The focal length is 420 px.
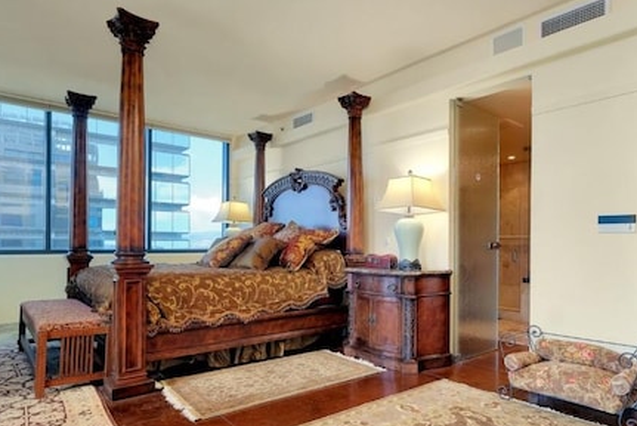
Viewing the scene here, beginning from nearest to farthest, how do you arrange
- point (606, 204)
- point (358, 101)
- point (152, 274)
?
point (606, 204) < point (152, 274) < point (358, 101)

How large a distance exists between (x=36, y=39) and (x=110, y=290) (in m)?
2.45

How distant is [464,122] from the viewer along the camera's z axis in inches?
156

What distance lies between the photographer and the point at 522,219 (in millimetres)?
5787

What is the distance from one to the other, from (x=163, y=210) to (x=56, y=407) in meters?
4.31

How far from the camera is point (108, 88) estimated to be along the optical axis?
17.3ft

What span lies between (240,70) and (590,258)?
3.75 metres

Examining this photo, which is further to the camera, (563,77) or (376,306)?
(376,306)

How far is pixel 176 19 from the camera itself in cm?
364

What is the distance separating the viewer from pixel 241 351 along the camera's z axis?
376cm

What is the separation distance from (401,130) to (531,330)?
234 cm

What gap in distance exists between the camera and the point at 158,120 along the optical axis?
6.60 metres

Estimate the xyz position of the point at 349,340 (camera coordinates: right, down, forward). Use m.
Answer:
(0.31, 1.25, 3.97)

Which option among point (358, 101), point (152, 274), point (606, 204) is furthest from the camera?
point (358, 101)

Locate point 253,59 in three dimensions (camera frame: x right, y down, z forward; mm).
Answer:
(-613, -1493, 4341)

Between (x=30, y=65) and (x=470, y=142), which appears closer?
(x=470, y=142)

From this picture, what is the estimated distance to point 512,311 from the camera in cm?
571

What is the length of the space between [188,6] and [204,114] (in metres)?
2.89

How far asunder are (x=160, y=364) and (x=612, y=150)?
379 centimetres

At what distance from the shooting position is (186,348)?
339cm

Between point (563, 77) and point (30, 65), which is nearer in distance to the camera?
point (563, 77)

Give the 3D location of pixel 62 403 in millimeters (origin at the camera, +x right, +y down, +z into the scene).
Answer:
(-1656, 1255, 2845)

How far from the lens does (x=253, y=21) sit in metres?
3.59
